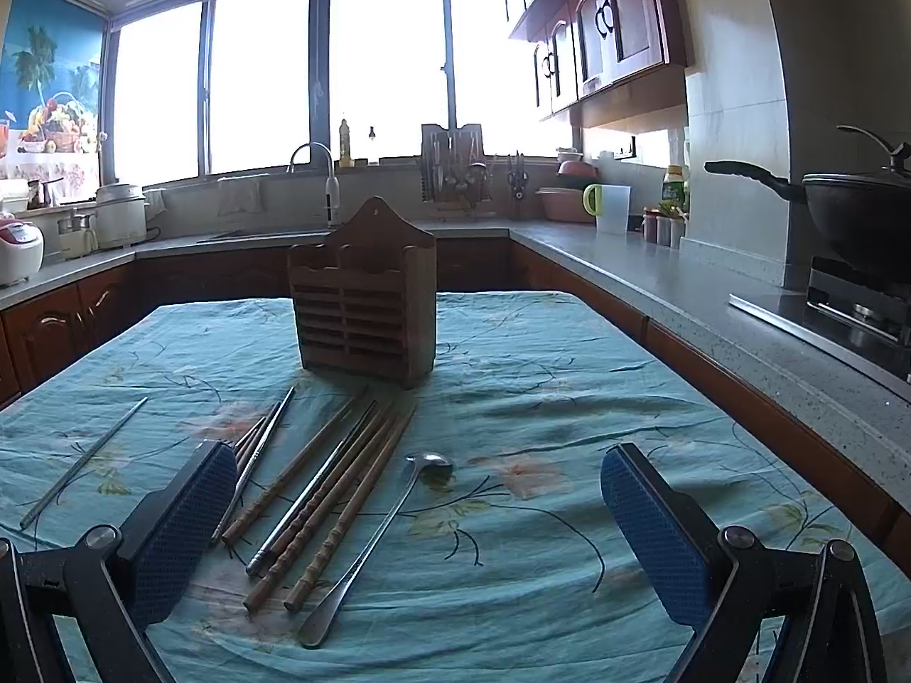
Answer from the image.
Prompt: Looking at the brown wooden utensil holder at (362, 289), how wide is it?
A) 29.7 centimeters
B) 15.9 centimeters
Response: B

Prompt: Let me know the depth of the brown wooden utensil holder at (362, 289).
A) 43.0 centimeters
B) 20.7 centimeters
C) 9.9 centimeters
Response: A

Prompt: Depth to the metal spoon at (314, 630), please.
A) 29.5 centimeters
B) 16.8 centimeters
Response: B

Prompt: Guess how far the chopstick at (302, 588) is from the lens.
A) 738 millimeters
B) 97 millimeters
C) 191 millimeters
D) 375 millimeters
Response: C

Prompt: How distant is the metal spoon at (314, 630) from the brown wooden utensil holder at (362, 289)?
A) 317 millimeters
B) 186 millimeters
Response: A

